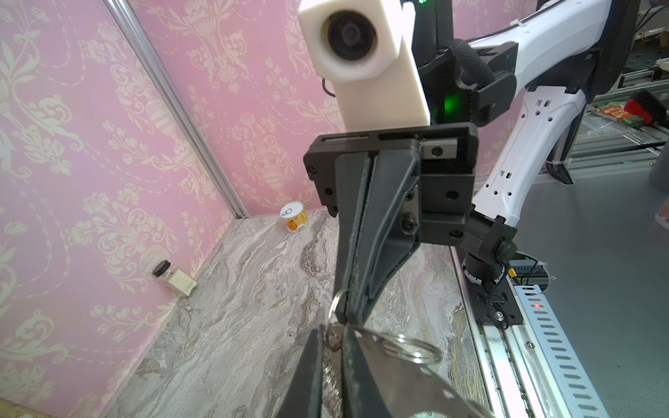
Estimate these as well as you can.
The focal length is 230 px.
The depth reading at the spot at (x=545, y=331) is 37.6 centimetres.
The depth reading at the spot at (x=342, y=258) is 10.6 centimetres.
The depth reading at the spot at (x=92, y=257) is 50.6 centimetres.
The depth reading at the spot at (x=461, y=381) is 35.9 centimetres.
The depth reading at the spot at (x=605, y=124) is 70.2 centimetres.
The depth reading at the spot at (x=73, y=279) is 47.5 centimetres.
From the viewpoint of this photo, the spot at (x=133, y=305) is 57.2 centimetres away.
